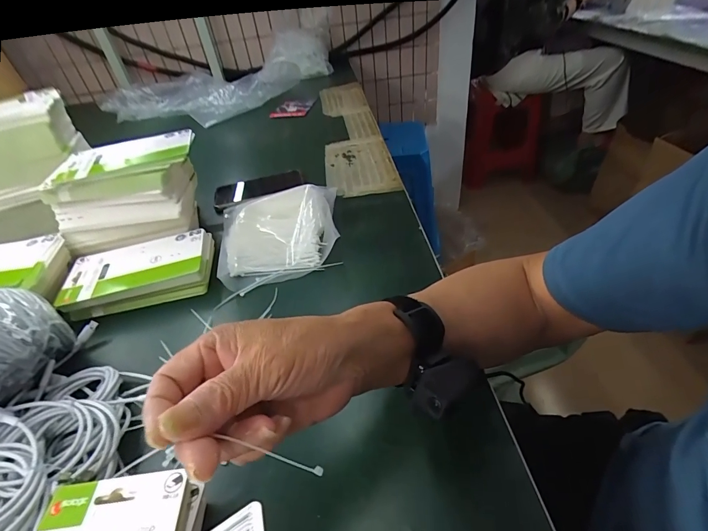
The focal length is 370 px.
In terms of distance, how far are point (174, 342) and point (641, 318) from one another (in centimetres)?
49.8

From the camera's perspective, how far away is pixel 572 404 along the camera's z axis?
0.839 metres

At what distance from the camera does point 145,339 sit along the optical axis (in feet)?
1.590

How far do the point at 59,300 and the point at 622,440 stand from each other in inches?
27.12

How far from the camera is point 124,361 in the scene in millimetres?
468

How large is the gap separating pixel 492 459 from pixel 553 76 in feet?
4.731

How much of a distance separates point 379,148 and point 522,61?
935 mm

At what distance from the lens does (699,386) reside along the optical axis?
2.459 ft

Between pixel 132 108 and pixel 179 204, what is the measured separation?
0.803 metres

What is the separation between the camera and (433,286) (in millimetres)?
349

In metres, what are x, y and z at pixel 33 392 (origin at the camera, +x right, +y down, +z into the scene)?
(-0.337, 0.133, 0.390)

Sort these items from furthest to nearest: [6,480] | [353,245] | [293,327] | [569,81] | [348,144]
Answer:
1. [569,81]
2. [348,144]
3. [353,245]
4. [6,480]
5. [293,327]

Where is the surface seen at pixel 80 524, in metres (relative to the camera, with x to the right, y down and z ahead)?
(-0.189, 0.179, 0.256)

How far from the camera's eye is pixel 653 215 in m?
0.261

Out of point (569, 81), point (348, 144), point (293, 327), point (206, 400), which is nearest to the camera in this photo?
point (206, 400)

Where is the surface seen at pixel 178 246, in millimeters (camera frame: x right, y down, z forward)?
(-247, -27, 522)

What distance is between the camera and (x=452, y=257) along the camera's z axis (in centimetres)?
145.3

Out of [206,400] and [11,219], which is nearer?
[206,400]

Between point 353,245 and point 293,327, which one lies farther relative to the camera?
point 353,245

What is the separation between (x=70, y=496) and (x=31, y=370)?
0.619ft

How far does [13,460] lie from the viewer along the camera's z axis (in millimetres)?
292

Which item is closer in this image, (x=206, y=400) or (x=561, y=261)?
(x=206, y=400)

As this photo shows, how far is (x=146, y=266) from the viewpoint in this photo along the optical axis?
49.8 centimetres
